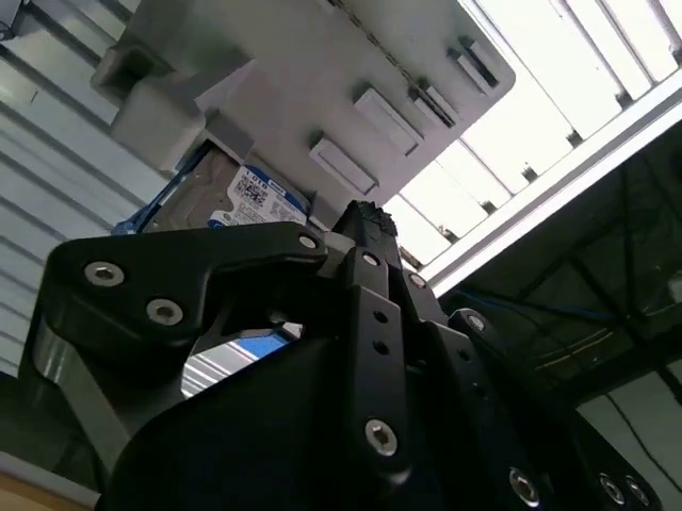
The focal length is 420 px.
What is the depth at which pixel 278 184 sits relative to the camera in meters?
0.314

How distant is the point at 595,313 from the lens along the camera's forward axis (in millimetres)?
1378

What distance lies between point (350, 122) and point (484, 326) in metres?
0.222

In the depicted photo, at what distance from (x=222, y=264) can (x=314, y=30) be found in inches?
9.35

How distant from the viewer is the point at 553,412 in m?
0.094

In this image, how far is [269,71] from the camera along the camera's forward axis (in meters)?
0.288

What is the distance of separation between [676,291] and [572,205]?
0.519 meters

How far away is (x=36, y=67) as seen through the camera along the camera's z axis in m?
0.296

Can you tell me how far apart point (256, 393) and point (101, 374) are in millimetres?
25

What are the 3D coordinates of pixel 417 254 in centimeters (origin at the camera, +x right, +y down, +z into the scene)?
(6.9, 0.1, 37.7)

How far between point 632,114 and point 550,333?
1331 mm

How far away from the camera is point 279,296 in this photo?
107mm

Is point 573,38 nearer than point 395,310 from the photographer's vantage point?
No

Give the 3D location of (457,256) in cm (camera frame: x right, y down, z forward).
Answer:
(10.5, 0.2, 37.5)

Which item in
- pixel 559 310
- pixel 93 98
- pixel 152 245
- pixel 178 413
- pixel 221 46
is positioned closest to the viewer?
pixel 178 413

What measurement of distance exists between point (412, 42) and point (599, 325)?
1433 millimetres

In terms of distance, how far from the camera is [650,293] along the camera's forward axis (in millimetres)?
1387

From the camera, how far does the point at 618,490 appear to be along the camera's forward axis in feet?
0.262

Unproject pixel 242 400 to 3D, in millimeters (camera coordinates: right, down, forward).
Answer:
(-16, 24, 68)

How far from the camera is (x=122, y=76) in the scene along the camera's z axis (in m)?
0.269

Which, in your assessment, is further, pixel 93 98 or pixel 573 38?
pixel 93 98

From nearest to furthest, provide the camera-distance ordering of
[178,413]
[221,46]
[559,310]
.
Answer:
[178,413] < [221,46] < [559,310]
